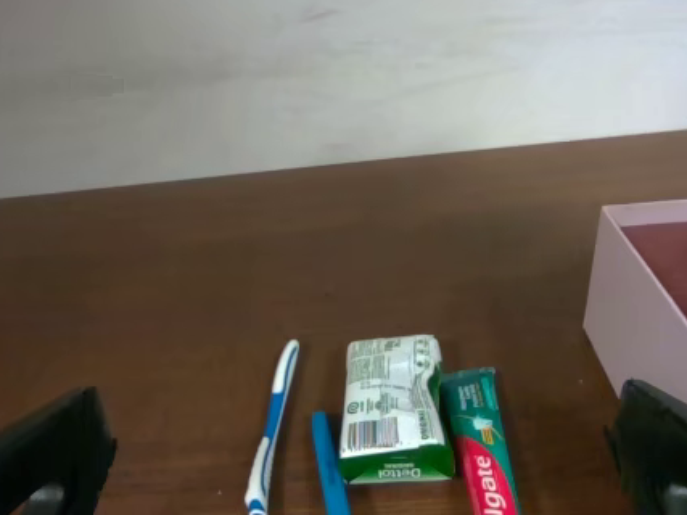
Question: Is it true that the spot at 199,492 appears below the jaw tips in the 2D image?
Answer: yes

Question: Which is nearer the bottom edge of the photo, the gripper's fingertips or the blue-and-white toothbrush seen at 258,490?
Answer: the blue-and-white toothbrush seen at 258,490

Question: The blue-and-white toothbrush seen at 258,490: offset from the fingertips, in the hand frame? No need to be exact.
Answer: 52 mm left / 157 mm down / 102 mm forward

